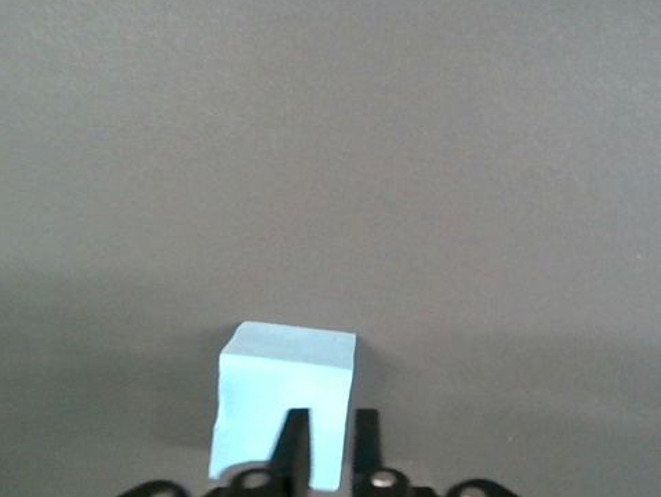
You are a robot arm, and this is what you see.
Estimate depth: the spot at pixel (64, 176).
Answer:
Close to 0.286 m.
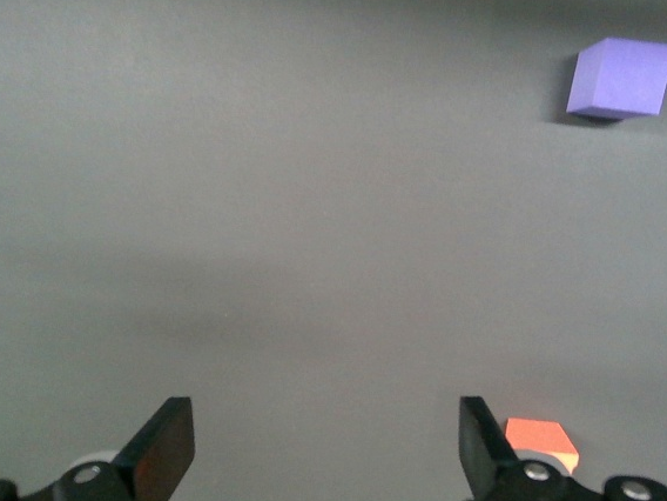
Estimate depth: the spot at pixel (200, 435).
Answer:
Close to 0.584 m.
